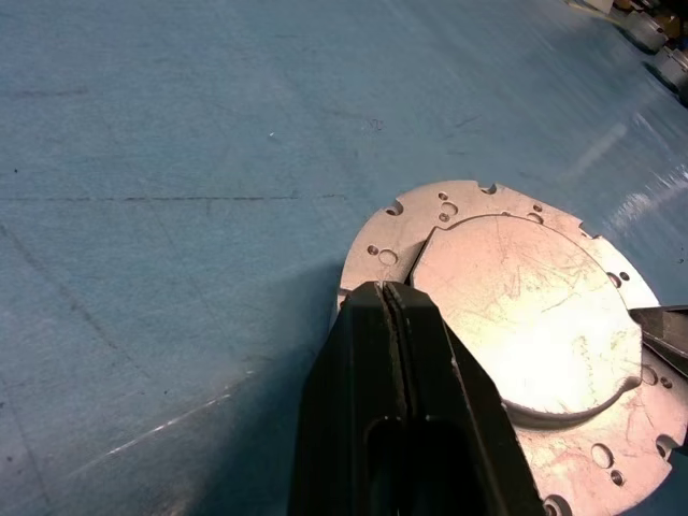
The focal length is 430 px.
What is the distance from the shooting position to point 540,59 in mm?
409

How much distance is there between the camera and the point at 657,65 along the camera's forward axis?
0.626m

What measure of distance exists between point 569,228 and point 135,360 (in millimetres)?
131

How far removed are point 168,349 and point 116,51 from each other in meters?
0.120

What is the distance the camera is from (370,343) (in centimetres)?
7.2

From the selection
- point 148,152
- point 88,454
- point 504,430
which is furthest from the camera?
point 148,152

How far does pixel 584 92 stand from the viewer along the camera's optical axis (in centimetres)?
41.6

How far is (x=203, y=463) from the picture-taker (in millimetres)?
96

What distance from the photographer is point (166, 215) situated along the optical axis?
0.417 feet

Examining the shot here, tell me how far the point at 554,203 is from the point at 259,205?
7.51 inches

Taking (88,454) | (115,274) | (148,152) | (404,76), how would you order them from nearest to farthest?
(88,454), (115,274), (148,152), (404,76)

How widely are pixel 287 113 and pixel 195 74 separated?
0.040m

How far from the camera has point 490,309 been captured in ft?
0.349

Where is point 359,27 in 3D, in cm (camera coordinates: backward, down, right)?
(-26.6, -14.8, 1.1)

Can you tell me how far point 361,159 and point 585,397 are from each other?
0.129 meters

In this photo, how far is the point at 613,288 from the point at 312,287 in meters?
0.088

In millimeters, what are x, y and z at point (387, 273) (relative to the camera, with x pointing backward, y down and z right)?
(-112, 3, 12)

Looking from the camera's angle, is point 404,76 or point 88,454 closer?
point 88,454

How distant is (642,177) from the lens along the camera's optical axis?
35.6 centimetres

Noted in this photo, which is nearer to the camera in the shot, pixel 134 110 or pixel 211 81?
pixel 134 110

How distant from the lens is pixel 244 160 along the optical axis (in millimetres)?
155

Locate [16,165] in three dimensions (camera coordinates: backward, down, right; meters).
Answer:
(-0.115, -0.026, -0.089)

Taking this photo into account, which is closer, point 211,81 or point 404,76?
point 211,81
